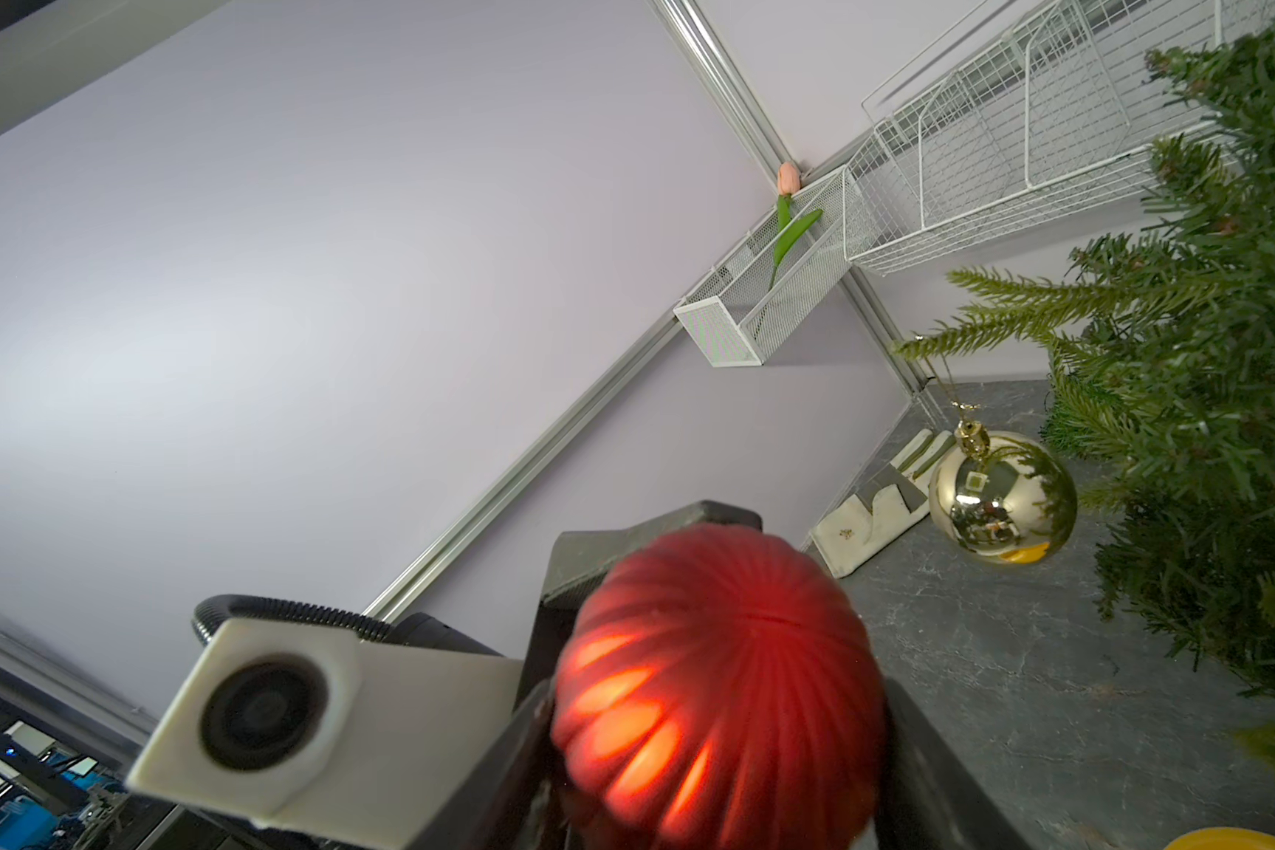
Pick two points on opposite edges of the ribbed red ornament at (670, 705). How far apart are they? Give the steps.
True size ≈ 5.2 cm
Opposite edges: (556, 705), (884, 705)
Size in pixels = 884 - 556 = 328 px
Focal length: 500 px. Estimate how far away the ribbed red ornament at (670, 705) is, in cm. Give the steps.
Distance = focal length × true size / size in pixels = 500 × 5.2 / 328 = 7.9 cm
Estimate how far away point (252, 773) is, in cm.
10.2
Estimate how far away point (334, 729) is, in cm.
11.2
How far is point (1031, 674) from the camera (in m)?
0.443
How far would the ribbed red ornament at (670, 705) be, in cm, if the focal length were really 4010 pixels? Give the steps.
Distance = focal length × true size / size in pixels = 4010 × 5.2 / 328 = 63.6 cm
